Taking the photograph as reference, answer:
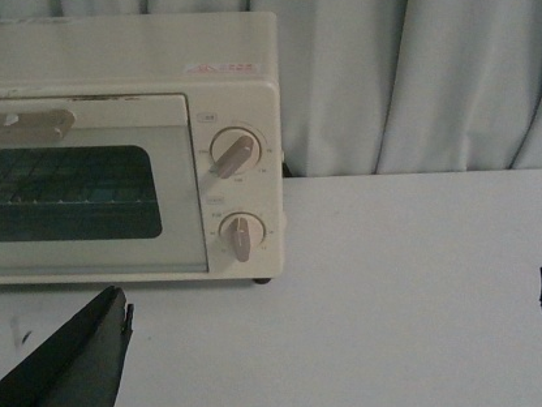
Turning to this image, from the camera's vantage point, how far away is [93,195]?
1.323 ft

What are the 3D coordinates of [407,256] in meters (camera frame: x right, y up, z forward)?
(0.133, -0.051, 0.512)

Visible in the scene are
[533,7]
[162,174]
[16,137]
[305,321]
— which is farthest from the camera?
[533,7]

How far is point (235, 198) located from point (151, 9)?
24.0cm

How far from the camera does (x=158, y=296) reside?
470mm

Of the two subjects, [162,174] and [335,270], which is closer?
[162,174]

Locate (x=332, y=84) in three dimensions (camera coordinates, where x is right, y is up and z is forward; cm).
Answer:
(6.7, 13.0, 56.0)

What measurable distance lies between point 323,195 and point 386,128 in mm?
106

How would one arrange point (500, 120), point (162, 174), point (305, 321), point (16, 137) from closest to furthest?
point (16, 137), point (162, 174), point (305, 321), point (500, 120)

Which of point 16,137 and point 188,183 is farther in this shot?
point 188,183

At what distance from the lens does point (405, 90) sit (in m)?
0.56

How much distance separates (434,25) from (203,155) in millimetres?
288

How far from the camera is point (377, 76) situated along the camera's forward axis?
22.07 inches

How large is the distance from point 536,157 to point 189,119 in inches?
18.20

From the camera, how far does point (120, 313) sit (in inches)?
3.93

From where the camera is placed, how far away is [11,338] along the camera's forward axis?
43.2 centimetres

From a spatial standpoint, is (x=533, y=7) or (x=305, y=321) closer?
(x=305, y=321)

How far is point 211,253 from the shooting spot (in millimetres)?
428

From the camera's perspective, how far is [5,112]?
35.1 centimetres

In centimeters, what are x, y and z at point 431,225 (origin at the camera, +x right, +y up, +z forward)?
(17.1, -2.2, 55.3)

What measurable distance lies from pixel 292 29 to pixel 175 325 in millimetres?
307

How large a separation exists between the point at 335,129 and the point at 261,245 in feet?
0.74

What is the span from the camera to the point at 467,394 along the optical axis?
38.5 centimetres
